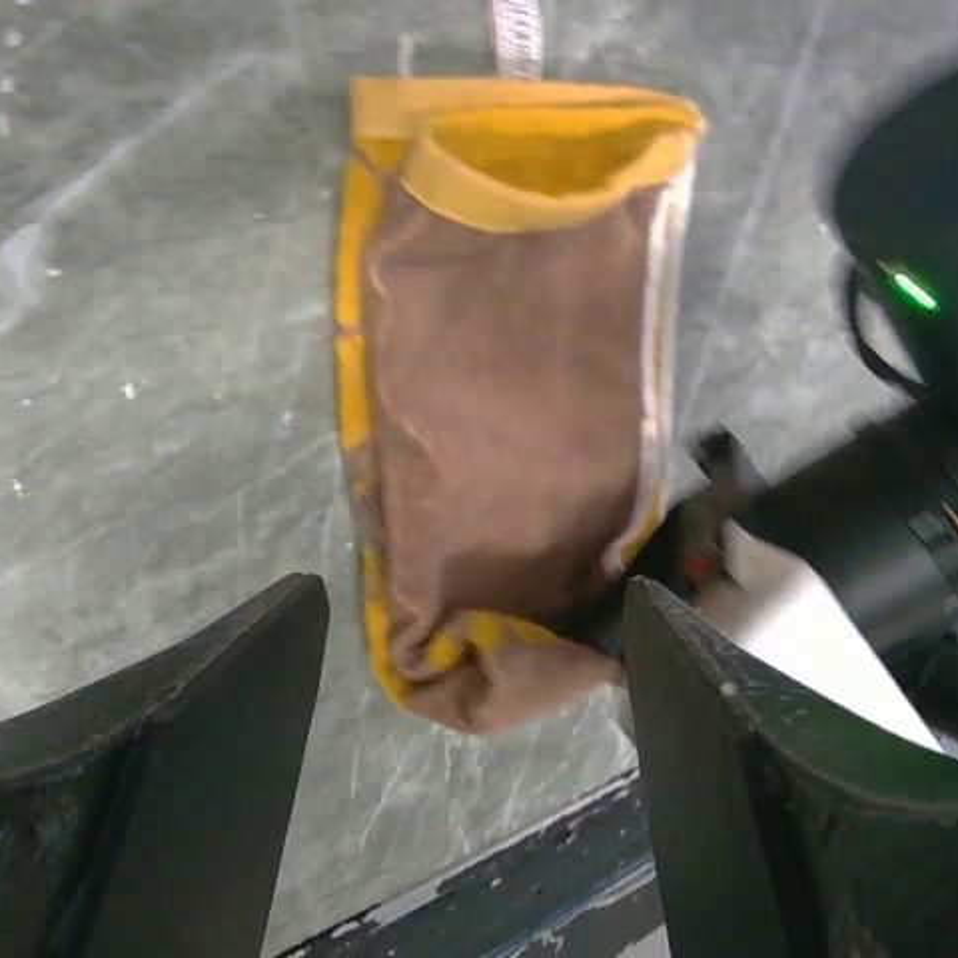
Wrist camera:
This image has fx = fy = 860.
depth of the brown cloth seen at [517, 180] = 0.270 m
